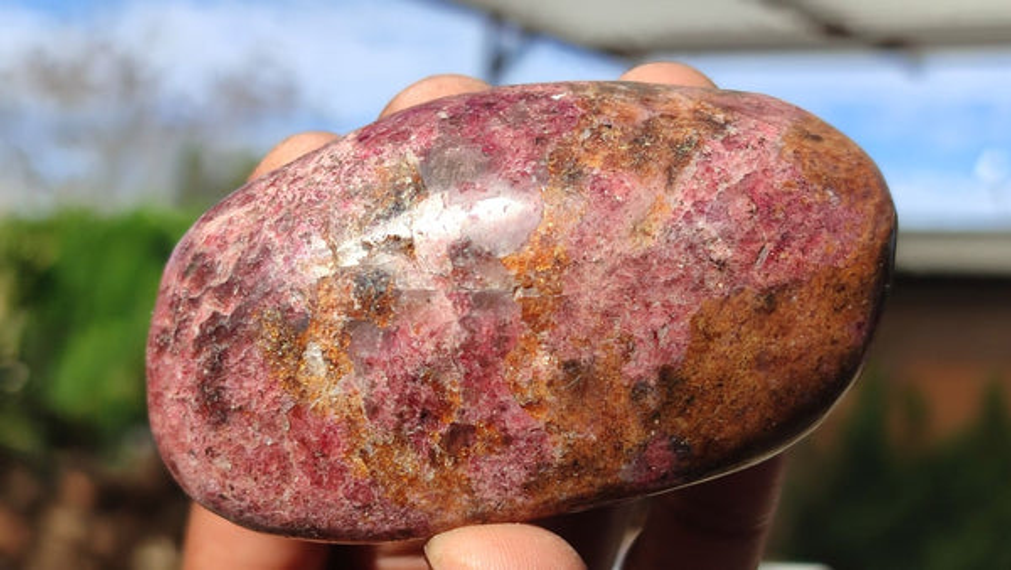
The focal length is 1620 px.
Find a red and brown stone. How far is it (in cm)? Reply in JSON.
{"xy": [518, 311], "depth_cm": 19.9}
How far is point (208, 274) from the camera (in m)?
0.212
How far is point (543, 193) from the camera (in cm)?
20.1
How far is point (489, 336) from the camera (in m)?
0.200
